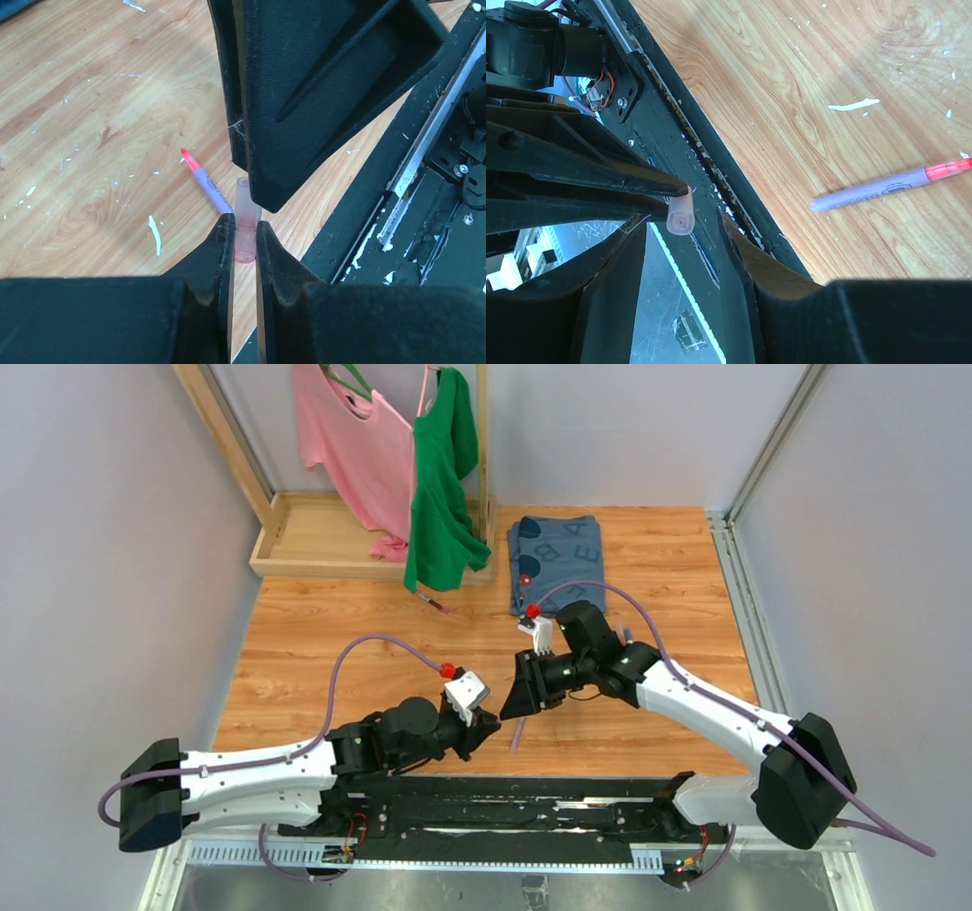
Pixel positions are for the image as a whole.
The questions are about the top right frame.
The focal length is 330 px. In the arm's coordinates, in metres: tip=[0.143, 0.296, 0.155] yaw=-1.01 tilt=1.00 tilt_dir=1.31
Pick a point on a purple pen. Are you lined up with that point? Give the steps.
Purple pen: at (876, 191)
Going straight down, the gripper lands at: (825, 179)
Error right in the image ~ 0.039 m
Error up in the image ~ -0.001 m
Image right, in the arm's axes = (cos(yaw), sin(yaw)) = (cos(-1.01), sin(-1.01)) = (0.532, -0.847)
Image up, in the arm's axes = (-sin(yaw), cos(yaw)) = (0.847, 0.532)
Move = error right * image right + error up * image up = 0.039 * (0.532, -0.847) + (-0.001) * (0.847, 0.532) = (0.020, -0.034) m
Goal = tip + move = (0.143, 0.296) + (0.020, -0.034) = (0.163, 0.262) m
Length of the move = sqrt(0.020**2 + (-0.034)**2) = 0.039 m
Lined up (within 0.02 m)? 0.039 >= 0.02, so no
